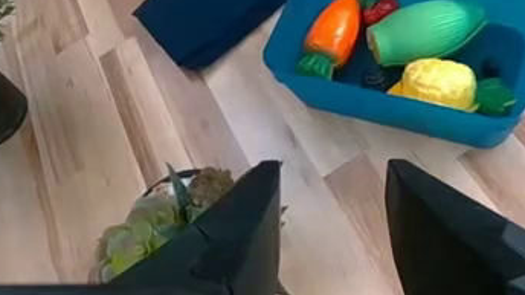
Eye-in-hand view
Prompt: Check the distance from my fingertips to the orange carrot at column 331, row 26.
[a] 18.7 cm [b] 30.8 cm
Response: b

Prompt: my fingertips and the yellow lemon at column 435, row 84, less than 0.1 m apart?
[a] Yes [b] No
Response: b

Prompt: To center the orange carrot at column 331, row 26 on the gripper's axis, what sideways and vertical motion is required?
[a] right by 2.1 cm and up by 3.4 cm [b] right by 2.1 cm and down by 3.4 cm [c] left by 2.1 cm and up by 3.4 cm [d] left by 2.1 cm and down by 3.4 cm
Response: b

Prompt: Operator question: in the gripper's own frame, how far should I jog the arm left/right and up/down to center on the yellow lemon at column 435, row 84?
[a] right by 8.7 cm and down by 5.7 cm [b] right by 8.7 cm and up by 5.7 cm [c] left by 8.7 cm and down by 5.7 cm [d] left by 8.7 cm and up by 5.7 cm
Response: a

